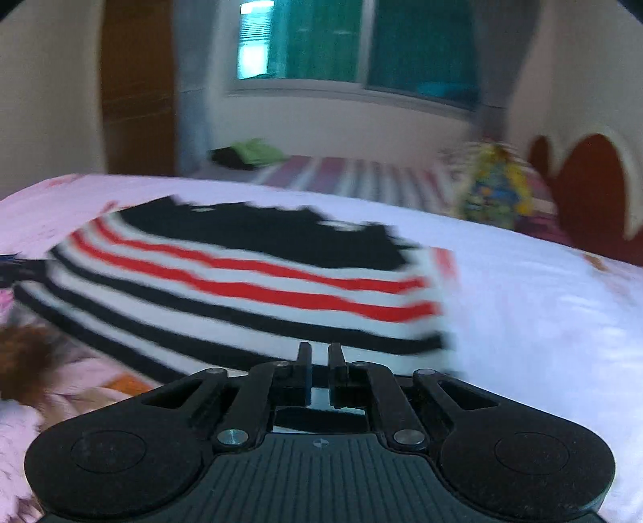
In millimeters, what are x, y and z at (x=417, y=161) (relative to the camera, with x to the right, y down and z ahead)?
(680, -793, 1781)

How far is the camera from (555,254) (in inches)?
15.40

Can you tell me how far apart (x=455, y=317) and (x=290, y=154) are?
73.68 inches

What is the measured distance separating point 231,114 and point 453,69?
157.0 centimetres

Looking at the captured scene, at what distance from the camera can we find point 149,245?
33.6cm

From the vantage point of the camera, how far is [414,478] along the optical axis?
0.045 metres

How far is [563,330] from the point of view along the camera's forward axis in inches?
9.92

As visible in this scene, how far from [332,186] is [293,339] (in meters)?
1.264

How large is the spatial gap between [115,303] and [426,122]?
6.371 ft

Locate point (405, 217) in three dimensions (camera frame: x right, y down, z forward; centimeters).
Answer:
(14.1, -9.9, 43.8)

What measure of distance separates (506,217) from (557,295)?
103.5cm

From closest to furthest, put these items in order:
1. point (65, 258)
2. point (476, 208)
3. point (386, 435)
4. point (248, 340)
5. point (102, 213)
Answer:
point (386, 435)
point (248, 340)
point (65, 258)
point (102, 213)
point (476, 208)

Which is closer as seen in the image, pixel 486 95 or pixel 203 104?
pixel 486 95

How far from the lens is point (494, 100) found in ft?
4.488

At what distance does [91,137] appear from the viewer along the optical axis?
1731 millimetres

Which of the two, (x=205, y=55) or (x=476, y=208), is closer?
(x=476, y=208)

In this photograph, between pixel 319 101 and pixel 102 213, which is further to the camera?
pixel 319 101

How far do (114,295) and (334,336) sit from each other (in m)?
0.222

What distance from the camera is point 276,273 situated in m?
0.304

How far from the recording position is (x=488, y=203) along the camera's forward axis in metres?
1.176

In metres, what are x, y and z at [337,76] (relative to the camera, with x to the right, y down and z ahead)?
(0.170, -1.415, 1.729)

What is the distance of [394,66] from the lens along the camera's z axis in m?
1.585

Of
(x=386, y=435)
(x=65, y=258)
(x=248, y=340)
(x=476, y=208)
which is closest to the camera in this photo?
(x=386, y=435)
